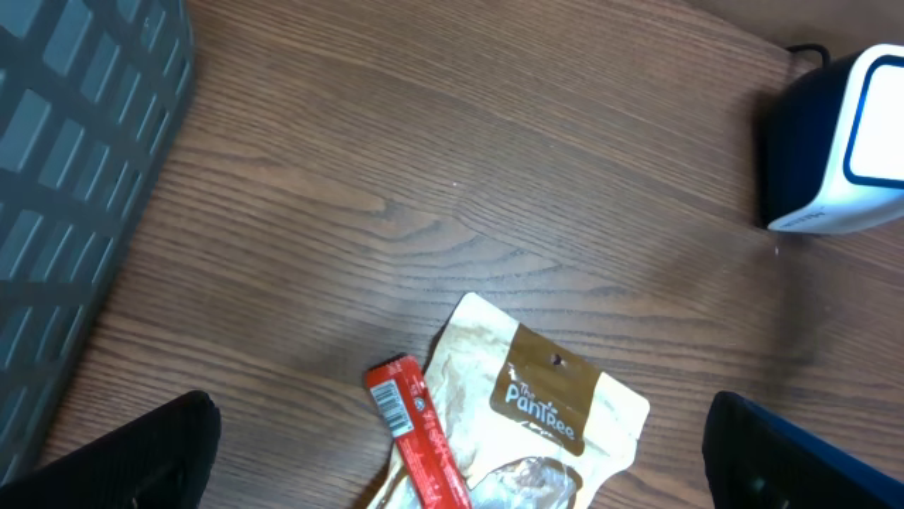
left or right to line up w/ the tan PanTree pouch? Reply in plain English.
Horizontally, the tan PanTree pouch is offset from the gripper to the right.
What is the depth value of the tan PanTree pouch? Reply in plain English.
From the lens, the tan PanTree pouch is about 288mm away.
